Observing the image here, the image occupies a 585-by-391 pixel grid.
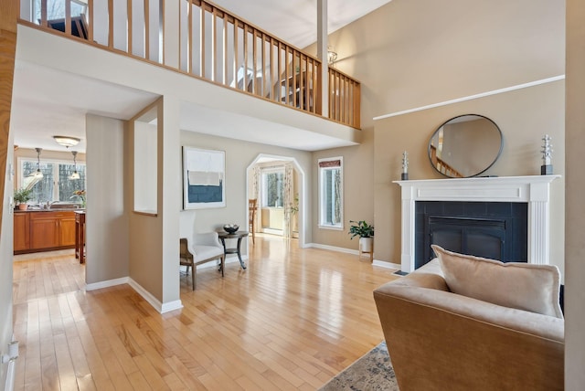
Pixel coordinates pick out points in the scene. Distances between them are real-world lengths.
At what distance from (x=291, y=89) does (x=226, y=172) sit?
2.09 m

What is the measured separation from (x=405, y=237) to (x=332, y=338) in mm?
2530

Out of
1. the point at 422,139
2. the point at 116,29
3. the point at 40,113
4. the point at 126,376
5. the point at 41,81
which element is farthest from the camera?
the point at 116,29

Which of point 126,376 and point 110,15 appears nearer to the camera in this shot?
point 126,376

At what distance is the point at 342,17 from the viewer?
17.9 feet

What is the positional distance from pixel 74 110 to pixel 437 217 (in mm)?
5068

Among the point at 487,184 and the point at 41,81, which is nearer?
the point at 41,81

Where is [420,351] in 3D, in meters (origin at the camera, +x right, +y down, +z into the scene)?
(0.58, 0.70, 1.22)

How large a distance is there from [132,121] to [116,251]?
1.80 m

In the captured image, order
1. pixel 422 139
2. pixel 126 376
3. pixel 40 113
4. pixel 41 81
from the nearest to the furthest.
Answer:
1. pixel 126 376
2. pixel 41 81
3. pixel 40 113
4. pixel 422 139

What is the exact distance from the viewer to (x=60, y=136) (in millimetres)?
4570

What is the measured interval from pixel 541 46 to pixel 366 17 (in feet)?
9.78

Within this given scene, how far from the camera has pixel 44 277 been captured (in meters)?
3.96

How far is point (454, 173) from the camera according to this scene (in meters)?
3.86

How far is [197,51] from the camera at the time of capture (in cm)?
578

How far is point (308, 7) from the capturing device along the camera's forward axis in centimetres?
507

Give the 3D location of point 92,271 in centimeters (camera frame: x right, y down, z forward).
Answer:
(-260, 99, 352)

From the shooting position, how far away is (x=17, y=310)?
2855 millimetres

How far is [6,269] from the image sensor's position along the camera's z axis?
6.20 ft

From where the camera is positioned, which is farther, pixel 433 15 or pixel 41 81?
pixel 433 15

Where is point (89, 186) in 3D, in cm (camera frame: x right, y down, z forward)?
(-264, -11, 351)

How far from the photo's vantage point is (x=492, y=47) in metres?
3.80

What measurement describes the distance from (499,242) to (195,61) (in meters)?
6.57
